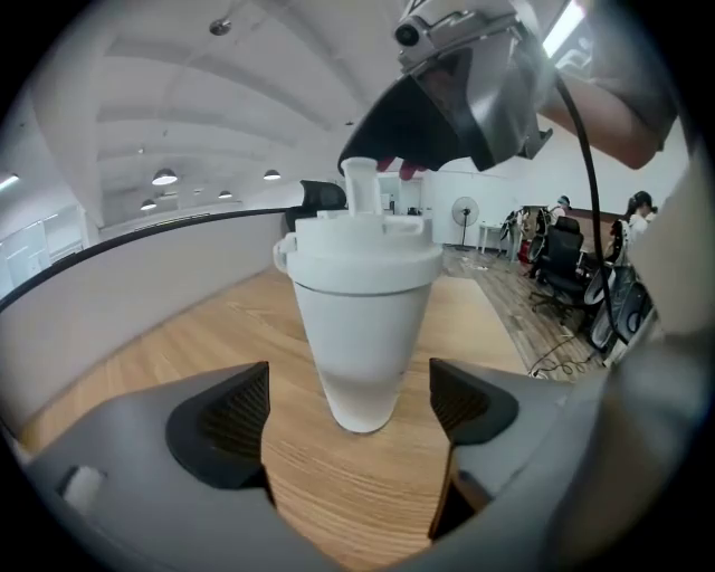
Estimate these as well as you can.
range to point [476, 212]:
4.03 meters.
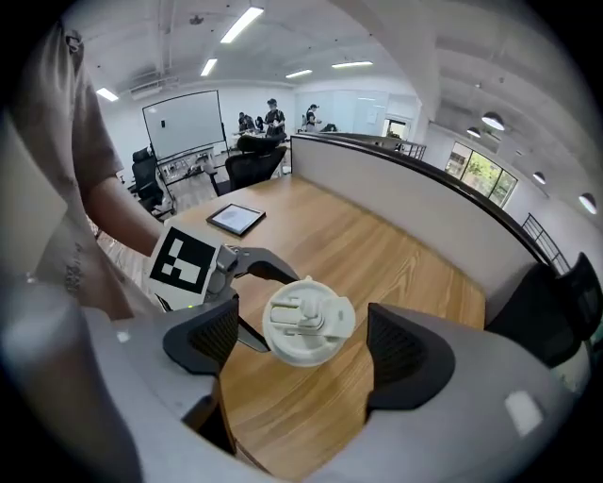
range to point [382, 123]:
3.40 meters.
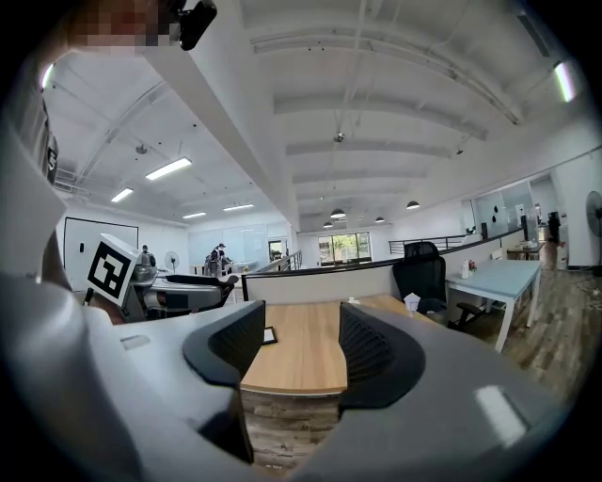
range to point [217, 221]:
5.94 meters.
